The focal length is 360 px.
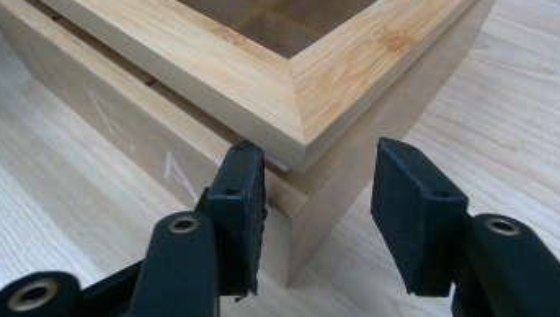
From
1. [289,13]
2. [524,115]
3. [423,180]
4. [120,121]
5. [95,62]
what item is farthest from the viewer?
[524,115]

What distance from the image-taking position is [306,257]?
16.2 centimetres

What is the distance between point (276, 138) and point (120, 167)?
153 mm

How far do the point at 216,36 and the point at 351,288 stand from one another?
12.8 centimetres

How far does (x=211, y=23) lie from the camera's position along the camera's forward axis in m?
0.107

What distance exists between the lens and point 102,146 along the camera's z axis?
21.4cm

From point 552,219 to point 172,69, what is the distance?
0.686 feet

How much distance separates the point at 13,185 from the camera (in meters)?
0.197

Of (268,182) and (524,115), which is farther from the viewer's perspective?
(524,115)

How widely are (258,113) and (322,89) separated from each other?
1.8 centimetres

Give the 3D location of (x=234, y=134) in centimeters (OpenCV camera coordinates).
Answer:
(-1.4, -0.7, 10.7)

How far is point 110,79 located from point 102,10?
0.031 meters

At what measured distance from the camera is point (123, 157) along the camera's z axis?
0.210 meters

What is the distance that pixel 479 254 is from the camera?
62mm

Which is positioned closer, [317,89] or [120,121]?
[317,89]

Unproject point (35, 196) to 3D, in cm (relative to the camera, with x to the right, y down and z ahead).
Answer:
(-13.3, 2.1, 19.4)

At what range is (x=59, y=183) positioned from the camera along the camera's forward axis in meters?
0.198

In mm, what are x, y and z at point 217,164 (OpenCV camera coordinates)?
(-18, 2, 101)

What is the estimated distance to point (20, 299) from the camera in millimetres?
52

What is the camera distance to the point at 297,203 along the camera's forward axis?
3.66 inches

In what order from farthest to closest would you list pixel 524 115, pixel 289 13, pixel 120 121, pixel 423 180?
pixel 524 115 > pixel 289 13 > pixel 120 121 > pixel 423 180

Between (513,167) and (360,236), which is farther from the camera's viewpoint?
(513,167)

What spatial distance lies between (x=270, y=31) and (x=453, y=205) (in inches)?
5.25
